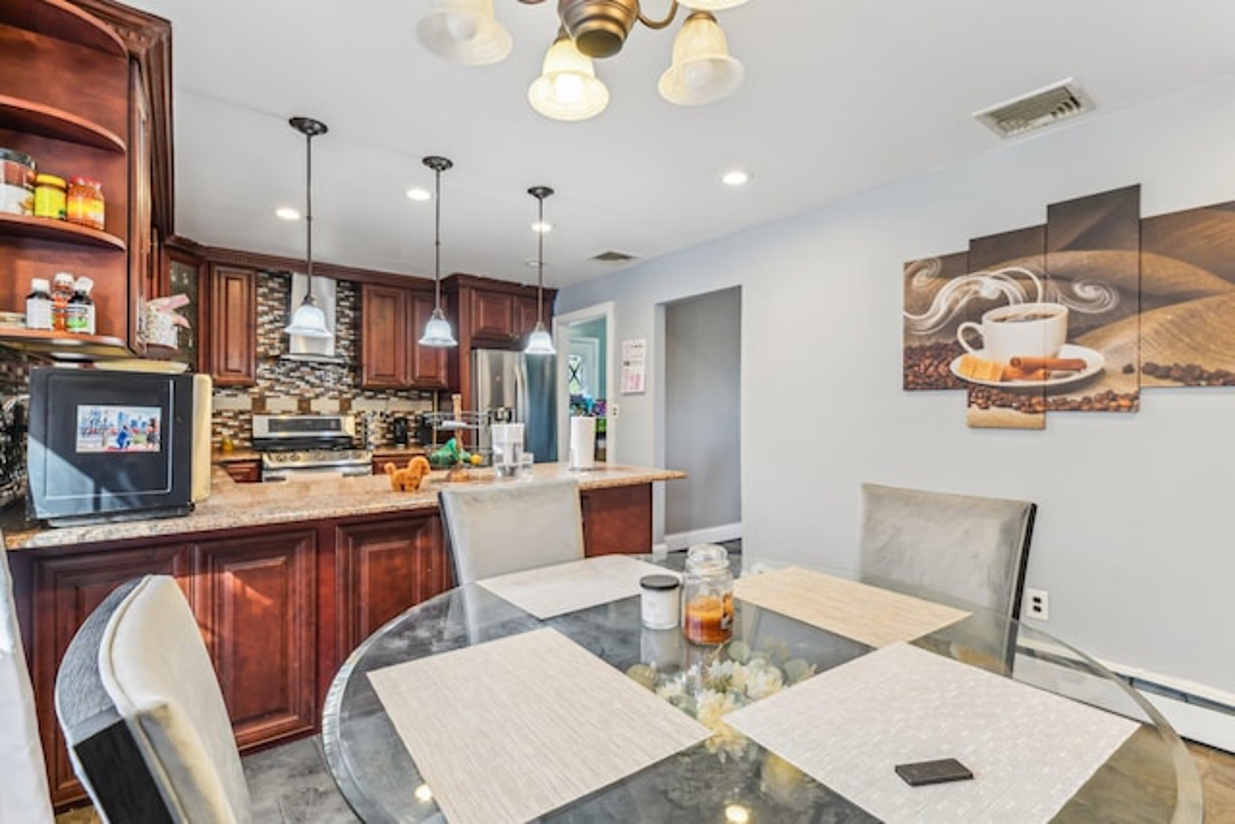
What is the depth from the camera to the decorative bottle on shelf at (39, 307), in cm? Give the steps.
Opposite edges: (39, 277), (39, 329)
Physical size across the line of sight ≈ 14.5 cm
Apparent size = 329 − 277 = 52 px
Focal length ≈ 590 px
Depth = focal length × physical size ÷ apparent size = 590 × 14.5 ÷ 52 = 164.5 cm
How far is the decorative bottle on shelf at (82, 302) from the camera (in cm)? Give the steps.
Opposite edges: (82, 276), (82, 334)
Physical size across the line of sight ≈ 16.7 cm
Apparent size = 334 − 276 = 58 px
Depth = focal length × physical size ÷ apparent size = 590 × 16.7 ÷ 58 = 169.9 cm
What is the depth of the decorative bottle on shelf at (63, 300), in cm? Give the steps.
Opposite edges: (65, 271), (57, 330)
Physical size across the line of sight ≈ 17.0 cm
Apparent size = √((65 − 57)² + (330 − 271)²) = 60 px
Depth = focal length × physical size ÷ apparent size = 590 × 17.0 ÷ 60 = 167.2 cm
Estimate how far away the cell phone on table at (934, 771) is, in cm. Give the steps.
Opposite edges: (898, 776), (968, 768)
Physical size across the line of sight ≈ 8.7 cm
Apparent size = √((968 − 898)² + (776 − 768)²) = 70 px
Depth = focal length × physical size ÷ apparent size = 590 × 8.7 ÷ 70 = 73.3 cm
